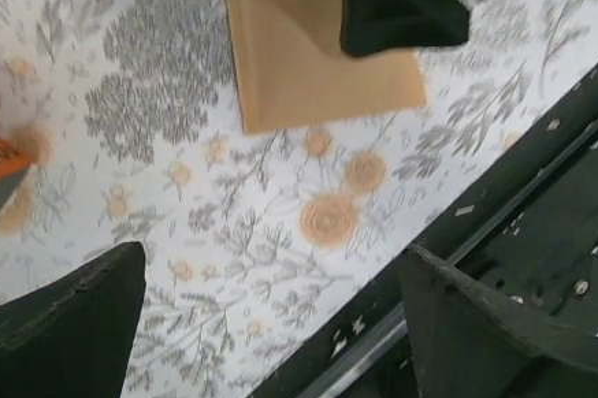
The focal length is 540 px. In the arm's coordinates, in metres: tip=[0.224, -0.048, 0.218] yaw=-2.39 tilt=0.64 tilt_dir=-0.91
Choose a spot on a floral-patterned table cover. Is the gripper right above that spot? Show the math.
Floral-patterned table cover: at (60, 11)
Spot straight below the gripper: (251, 146)
Gap right in the picture ≈ -0.116 m
Gap up in the picture ≈ 0.082 m
Picture right, in the arm's axes = (cos(yaw), sin(yaw)) = (cos(-2.39), sin(-2.39)) = (-0.731, -0.683)
Picture up, in the arm's axes = (-sin(yaw), cos(yaw)) = (0.683, -0.731)
Move = gap right × picture right + gap up × picture up = -0.116 × (-0.731, -0.683) + 0.082 × (0.683, -0.731) = (0.141, 0.019) m
Target = tip + move = (0.224, -0.048) + (0.141, 0.019) = (0.365, -0.029) m
Length of the move = √(0.141² + 0.019²) = 0.142 m
Lined up (within 0.02 m)? 0.142 ≥ 0.02, so no
